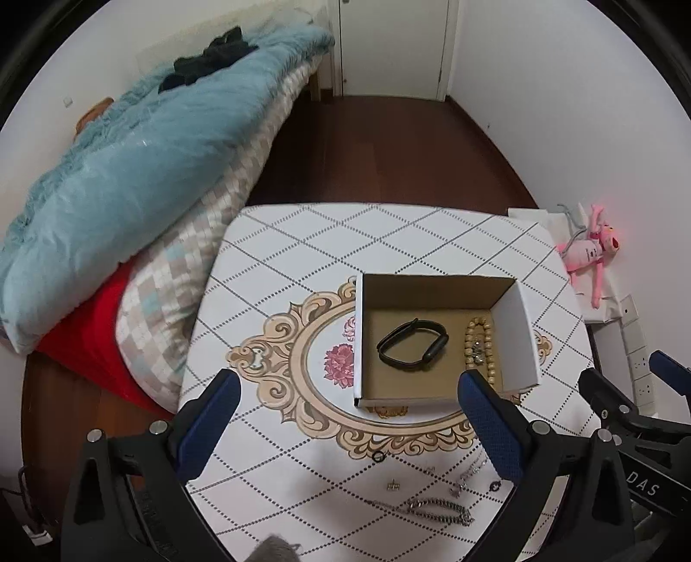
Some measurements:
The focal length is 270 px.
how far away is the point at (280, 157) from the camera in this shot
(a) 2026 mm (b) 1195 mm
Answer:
b
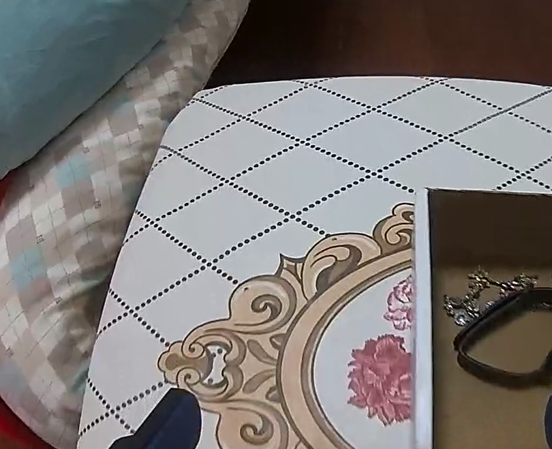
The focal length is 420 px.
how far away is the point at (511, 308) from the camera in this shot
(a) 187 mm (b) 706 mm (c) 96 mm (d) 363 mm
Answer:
a
